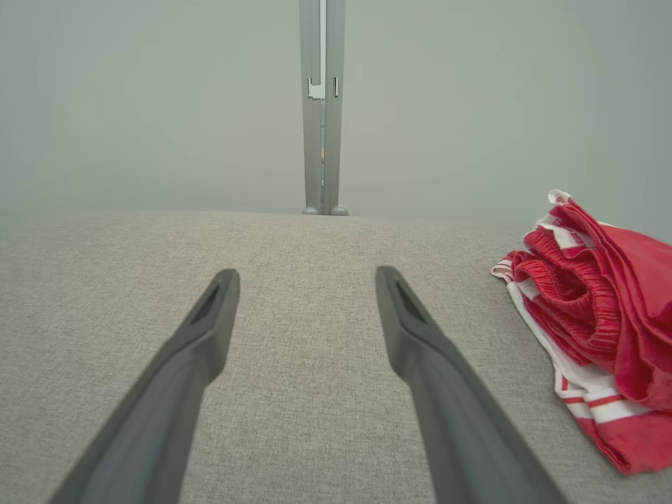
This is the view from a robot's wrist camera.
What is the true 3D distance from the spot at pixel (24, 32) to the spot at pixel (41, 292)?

64.8 cm.

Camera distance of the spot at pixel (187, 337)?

7.9 cm.

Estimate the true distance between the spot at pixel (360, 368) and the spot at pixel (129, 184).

75.9 cm.

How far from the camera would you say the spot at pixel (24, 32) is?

58.5 cm.

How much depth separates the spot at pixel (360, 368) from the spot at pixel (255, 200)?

53.7 cm.

